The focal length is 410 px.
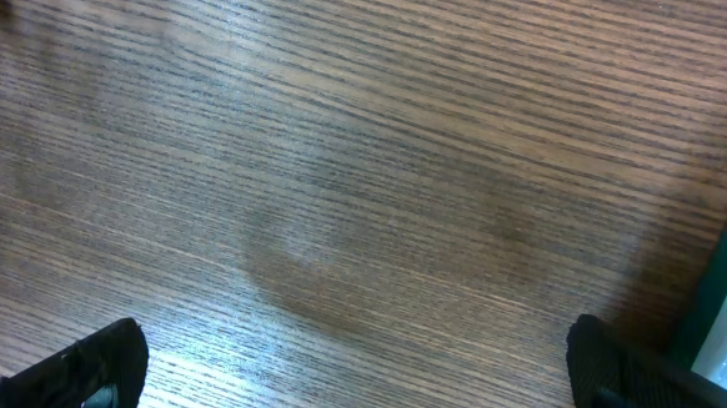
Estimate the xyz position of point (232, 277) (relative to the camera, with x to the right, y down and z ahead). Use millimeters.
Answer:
(-41, 23, 127)

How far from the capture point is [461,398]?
0.393 ft

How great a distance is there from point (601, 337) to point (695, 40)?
82mm

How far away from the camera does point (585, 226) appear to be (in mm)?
112

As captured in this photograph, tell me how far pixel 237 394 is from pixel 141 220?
2.54 inches

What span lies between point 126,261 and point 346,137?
0.274 ft

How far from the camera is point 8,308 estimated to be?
0.460 feet

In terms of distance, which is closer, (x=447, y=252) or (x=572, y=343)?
(x=572, y=343)

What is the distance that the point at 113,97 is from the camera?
0.423 ft

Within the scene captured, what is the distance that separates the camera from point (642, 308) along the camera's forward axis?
11.1 cm

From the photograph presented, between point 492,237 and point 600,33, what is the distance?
6.2cm

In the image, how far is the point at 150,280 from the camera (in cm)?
13.1

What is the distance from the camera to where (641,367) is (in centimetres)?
7.4

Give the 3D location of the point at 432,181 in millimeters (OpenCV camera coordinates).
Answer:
(20, -6, 117)

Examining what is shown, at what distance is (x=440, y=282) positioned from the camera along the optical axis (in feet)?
0.388

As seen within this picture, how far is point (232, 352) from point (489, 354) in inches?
3.10

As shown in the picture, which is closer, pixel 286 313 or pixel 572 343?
pixel 572 343

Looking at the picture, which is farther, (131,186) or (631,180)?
(131,186)

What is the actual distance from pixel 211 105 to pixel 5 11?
0.266 feet

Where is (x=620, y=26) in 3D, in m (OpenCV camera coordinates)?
(0.068, -0.047, 0.107)

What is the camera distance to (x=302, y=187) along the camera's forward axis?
0.122 metres
